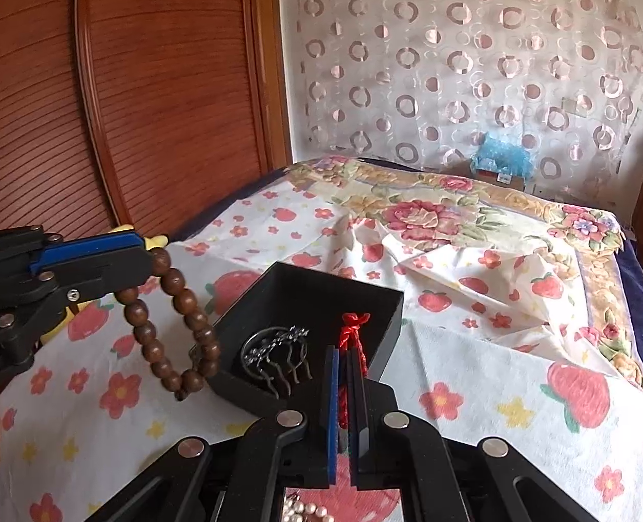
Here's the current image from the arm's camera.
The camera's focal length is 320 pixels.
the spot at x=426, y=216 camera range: 41 inches
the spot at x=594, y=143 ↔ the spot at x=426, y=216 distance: 52 inches
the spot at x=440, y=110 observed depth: 66 inches
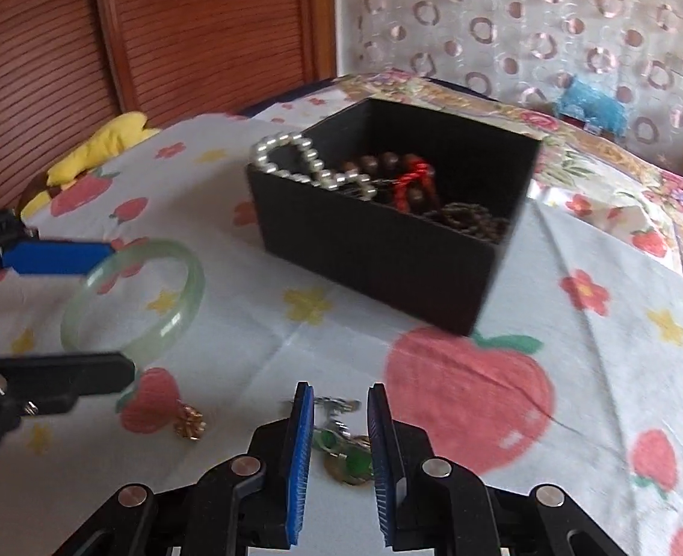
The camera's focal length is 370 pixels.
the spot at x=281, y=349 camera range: 7 inches
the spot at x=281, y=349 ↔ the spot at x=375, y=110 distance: 7 inches
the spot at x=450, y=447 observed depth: 5 inches
